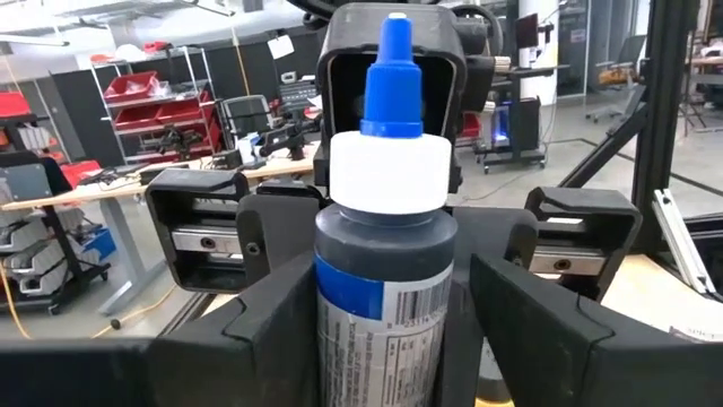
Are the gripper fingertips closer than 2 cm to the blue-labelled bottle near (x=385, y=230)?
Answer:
Nope.
